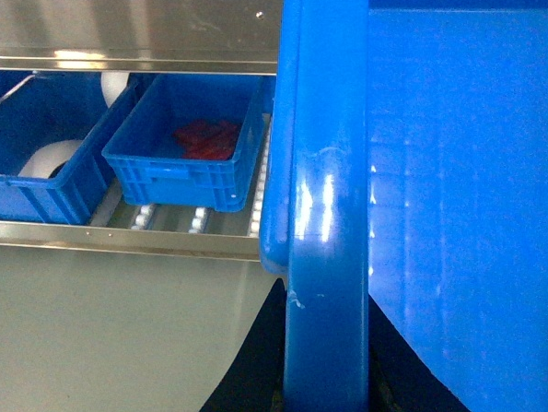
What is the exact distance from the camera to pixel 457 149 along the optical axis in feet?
0.785

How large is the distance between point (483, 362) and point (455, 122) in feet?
0.492

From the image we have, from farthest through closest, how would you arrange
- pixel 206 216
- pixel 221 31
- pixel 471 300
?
1. pixel 206 216
2. pixel 221 31
3. pixel 471 300

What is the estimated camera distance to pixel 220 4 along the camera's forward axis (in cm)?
42.7

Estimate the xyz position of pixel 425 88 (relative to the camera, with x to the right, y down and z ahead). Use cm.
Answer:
(10.3, -7.9, 24.8)

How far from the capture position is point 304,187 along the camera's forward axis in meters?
0.073

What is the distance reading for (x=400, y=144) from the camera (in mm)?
241

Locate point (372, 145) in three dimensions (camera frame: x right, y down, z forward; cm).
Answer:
(6.5, -4.0, 24.2)

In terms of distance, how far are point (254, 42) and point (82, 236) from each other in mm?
683

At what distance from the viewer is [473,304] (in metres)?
0.217

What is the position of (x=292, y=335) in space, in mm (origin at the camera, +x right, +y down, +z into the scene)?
(3, 23, 66)

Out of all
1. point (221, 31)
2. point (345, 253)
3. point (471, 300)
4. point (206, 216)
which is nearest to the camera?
point (345, 253)

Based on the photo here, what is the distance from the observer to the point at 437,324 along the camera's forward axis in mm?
213

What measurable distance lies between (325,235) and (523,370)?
0.210 m

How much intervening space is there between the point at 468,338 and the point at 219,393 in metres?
0.196

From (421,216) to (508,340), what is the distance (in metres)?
0.086

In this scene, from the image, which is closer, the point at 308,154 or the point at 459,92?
the point at 308,154

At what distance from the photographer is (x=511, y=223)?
0.748 ft

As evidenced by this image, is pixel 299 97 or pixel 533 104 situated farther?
pixel 533 104

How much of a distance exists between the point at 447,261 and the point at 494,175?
2.55 inches

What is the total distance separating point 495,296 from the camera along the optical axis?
0.219 metres

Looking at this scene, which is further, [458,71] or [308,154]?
[458,71]

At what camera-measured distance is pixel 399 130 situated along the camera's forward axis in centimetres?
24.3
